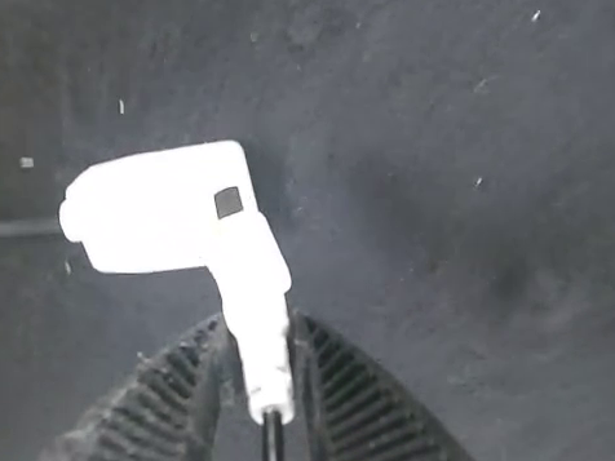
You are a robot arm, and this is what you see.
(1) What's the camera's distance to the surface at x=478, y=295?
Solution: Roughly 7.5 inches.
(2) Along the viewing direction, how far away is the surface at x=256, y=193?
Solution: Roughly 6.9 inches.
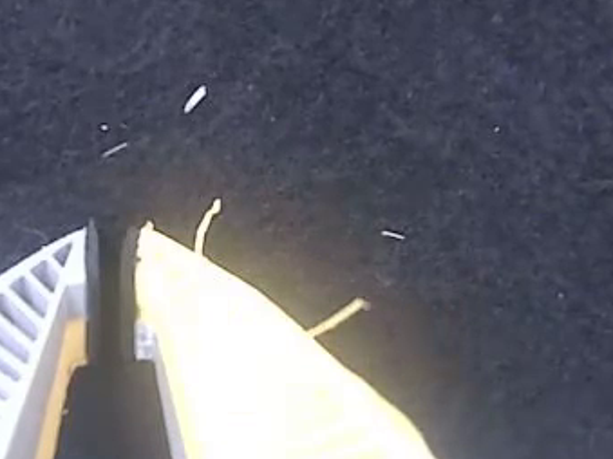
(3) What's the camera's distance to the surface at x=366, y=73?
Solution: Roughly 5.0 inches.
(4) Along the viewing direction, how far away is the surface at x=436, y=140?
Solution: Roughly 5.2 inches.
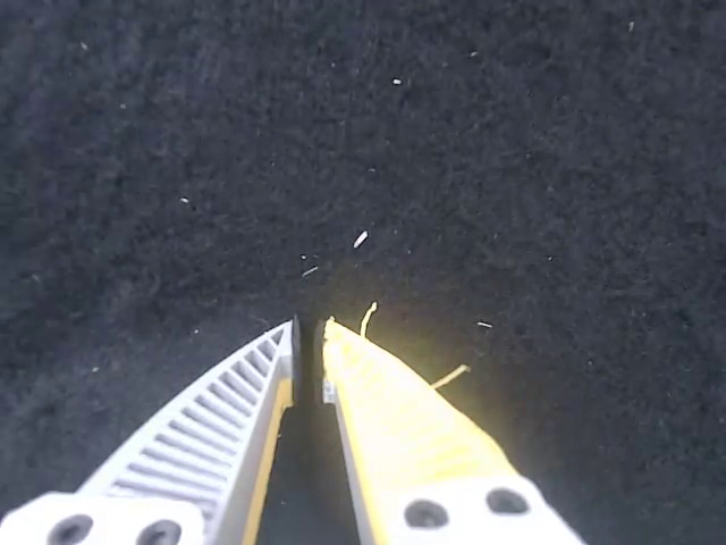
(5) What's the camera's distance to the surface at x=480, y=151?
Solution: Roughly 5.5 inches.
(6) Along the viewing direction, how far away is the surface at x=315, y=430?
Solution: Roughly 5.4 inches.
